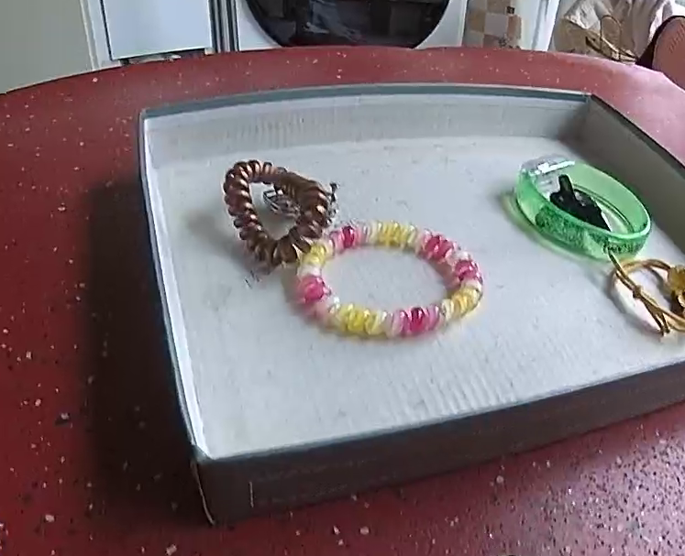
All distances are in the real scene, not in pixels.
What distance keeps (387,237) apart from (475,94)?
0.14 meters

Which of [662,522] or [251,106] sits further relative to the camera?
[251,106]

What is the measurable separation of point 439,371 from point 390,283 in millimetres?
46

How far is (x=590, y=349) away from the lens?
0.692 feet

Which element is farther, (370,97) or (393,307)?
(370,97)

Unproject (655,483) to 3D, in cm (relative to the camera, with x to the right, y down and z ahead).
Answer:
(11.5, 6.5, 17.1)

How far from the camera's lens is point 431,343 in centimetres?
20.3

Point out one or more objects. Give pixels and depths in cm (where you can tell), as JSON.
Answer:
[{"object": "brown coil hair tie", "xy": [275, 212]}, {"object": "red table", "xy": [69, 431], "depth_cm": 16.6}, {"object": "pink-yellow coil bracelet", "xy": [388, 280]}, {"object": "green bangle", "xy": [582, 216]}, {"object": "yellow cord", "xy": [660, 294]}, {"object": "grey tray", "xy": [509, 431], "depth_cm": 15.6}]

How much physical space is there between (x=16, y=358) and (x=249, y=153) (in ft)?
0.55

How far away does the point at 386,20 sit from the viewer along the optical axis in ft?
4.21

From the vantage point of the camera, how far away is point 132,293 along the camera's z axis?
0.22 meters

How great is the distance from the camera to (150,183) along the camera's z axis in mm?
230

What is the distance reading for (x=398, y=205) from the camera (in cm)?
27.0

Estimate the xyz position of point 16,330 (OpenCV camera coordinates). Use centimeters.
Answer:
(-13.0, 1.7, 20.0)

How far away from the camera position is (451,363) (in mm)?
197

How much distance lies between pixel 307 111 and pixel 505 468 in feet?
0.69

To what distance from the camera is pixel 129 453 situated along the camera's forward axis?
0.16 metres

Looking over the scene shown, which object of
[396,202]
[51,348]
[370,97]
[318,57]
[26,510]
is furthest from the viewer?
[318,57]
